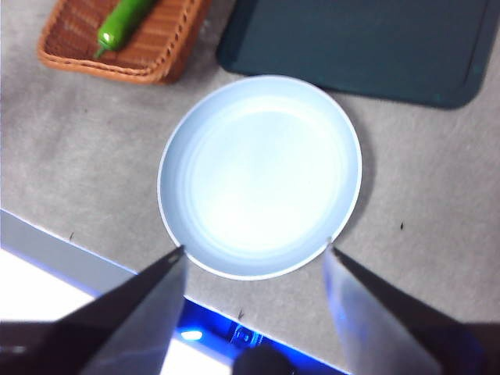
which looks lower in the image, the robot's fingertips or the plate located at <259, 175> The robot's fingertips are lower in the image.
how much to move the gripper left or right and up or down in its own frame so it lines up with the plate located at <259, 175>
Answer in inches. To center the plate located at <259, 175> on the tool axis, the gripper moves 0.2 in to the right and 1.8 in down.
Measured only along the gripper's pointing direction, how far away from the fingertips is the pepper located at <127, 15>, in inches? Roughly 13.9 in.
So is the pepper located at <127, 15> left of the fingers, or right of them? Hmm, left.
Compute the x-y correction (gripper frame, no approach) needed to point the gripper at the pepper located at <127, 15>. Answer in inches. Move 6.0 in to the left and 4.3 in up.
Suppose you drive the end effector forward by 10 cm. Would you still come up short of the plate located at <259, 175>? Yes.
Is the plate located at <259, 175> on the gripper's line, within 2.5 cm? No.
